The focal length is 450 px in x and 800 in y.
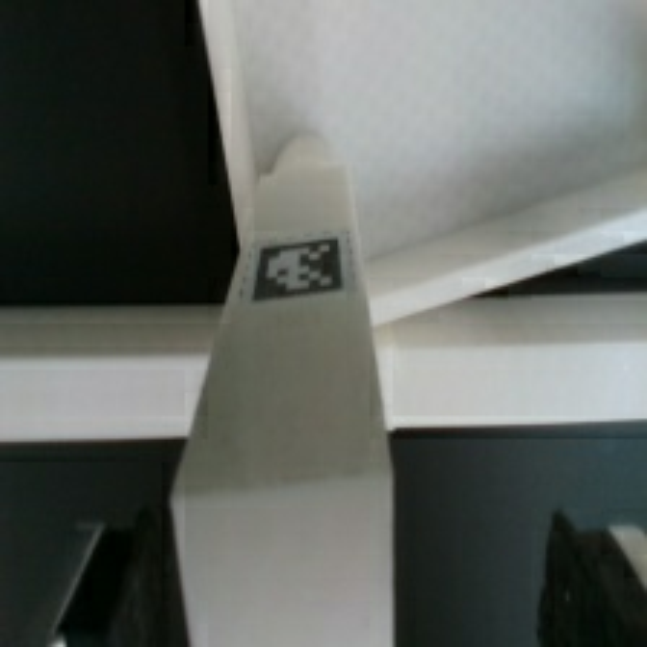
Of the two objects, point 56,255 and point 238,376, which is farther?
point 56,255

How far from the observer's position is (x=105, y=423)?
7.06 inches

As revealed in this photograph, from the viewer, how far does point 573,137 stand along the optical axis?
7.57 inches

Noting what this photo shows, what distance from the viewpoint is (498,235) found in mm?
187

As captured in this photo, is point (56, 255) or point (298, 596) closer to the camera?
point (298, 596)

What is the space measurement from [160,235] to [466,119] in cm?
13.1

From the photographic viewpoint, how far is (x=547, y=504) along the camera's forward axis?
0.24m

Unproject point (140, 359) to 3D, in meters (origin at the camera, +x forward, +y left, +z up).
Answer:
(0.178, 0.073, -0.009)

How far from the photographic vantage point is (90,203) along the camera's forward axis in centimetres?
19.1

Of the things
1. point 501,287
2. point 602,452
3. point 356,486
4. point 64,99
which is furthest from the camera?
point 602,452

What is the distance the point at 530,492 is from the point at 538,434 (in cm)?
1.9

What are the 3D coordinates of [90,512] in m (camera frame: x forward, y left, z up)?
(0.222, 0.115, -0.053)

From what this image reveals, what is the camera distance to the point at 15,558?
0.741ft

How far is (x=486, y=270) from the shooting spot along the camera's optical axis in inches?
6.83

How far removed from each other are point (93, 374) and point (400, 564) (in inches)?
6.09

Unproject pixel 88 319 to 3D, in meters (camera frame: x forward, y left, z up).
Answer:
(0.195, 0.102, 0.000)

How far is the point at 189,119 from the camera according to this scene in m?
0.18

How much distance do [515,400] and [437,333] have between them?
3.6 centimetres

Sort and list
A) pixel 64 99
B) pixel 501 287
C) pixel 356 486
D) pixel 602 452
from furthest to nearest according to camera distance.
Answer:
1. pixel 602 452
2. pixel 501 287
3. pixel 64 99
4. pixel 356 486

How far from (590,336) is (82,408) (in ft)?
0.67

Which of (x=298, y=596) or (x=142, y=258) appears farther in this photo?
(x=142, y=258)

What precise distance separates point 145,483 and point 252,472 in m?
0.17

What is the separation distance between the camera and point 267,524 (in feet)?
0.22
